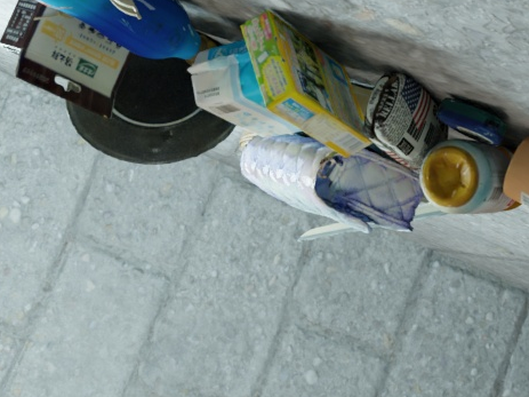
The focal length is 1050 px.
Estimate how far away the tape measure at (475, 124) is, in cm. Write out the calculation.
Edges: (438, 107), (505, 133)
True size ≈ 6.3 cm
Size in pixels = √((505 − 438)² + (133 − 107)²) = 72 px
Depth = focal length × true size / size in pixels = 1050 × 6.3 / 72 = 91.9 cm
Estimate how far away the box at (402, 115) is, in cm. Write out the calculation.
Edges: (378, 80), (444, 140)
True size ≈ 8.1 cm
Size in pixels = √((444 − 378)² + (140 − 80)²) = 89 px
Depth = focal length × true size / size in pixels = 1050 × 8.1 / 89 = 95.6 cm
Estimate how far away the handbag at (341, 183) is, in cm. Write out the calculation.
Edges: (239, 146), (416, 209)
True size ≈ 19.2 cm
Size in pixels = √((416 − 239)² + (209 − 146)²) = 188 px
Depth = focal length × true size / size in pixels = 1050 × 19.2 / 188 = 107.2 cm
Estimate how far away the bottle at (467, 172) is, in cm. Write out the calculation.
Edges: (419, 176), (505, 176)
True size ≈ 8.2 cm
Size in pixels = 505 − 419 = 86 px
Depth = focal length × true size / size in pixels = 1050 × 8.2 / 86 = 100.1 cm
